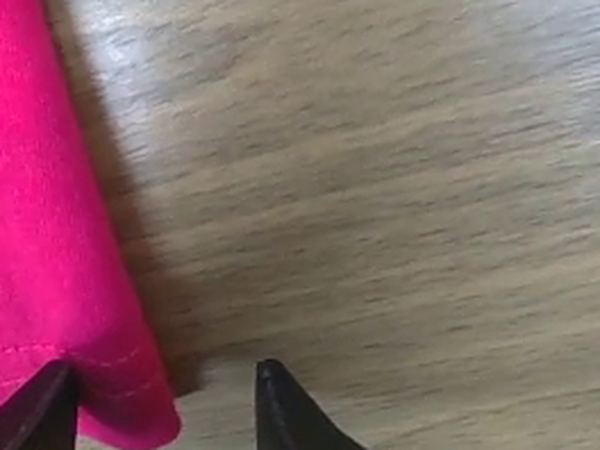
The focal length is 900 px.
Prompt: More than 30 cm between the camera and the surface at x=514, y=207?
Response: no

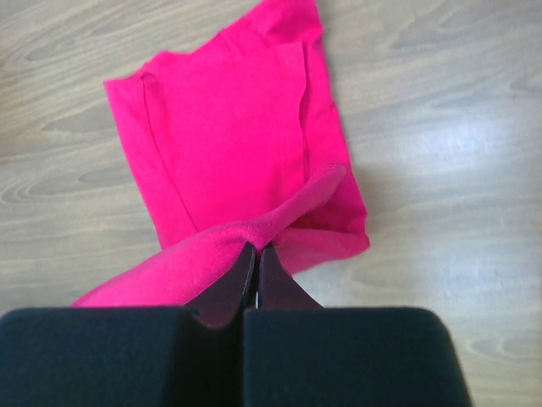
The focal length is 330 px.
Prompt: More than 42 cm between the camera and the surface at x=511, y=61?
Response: no

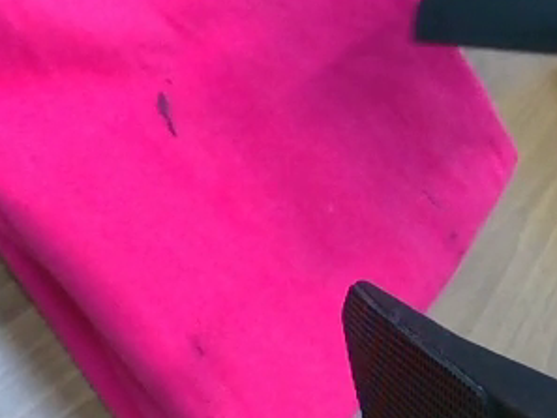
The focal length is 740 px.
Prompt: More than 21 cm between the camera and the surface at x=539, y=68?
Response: yes

